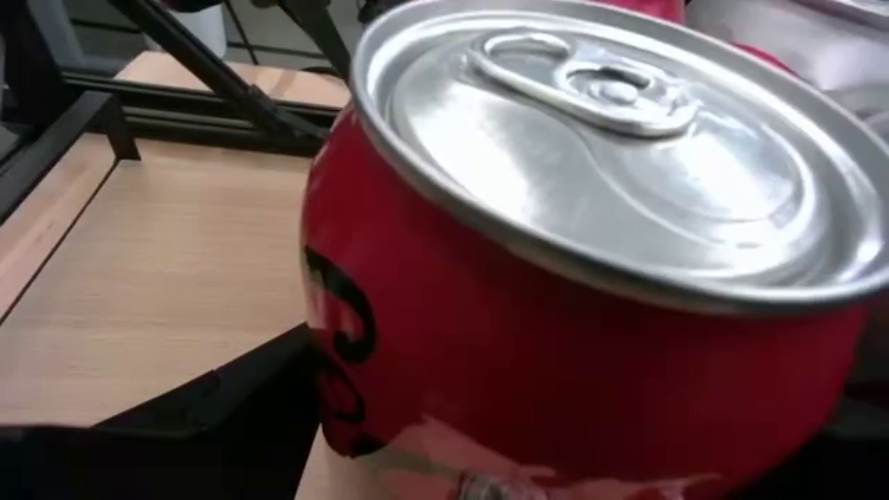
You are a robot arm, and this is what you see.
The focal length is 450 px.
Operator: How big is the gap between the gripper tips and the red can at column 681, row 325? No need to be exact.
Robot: ~6 centimeters.
